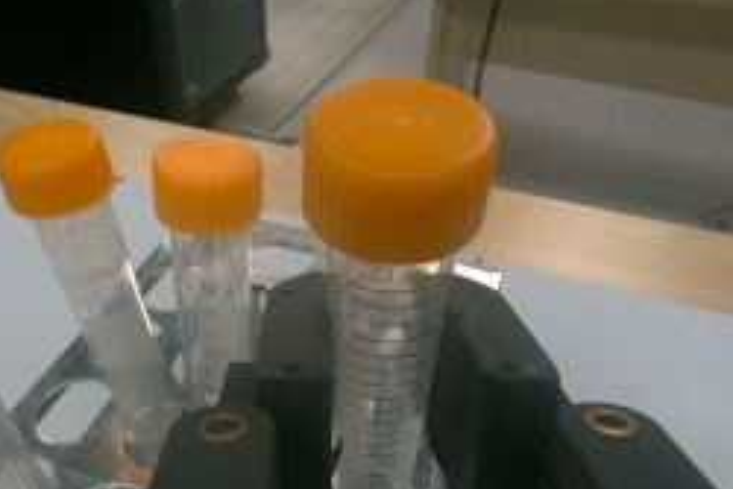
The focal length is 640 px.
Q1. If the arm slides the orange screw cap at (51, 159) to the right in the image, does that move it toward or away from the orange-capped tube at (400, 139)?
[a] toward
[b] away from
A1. [a] toward

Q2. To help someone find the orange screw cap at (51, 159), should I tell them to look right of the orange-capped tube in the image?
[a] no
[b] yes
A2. [a] no

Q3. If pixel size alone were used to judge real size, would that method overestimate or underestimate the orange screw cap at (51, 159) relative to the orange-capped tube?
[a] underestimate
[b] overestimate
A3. [a] underestimate

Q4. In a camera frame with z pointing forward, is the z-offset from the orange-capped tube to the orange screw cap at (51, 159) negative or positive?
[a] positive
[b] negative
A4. [a] positive

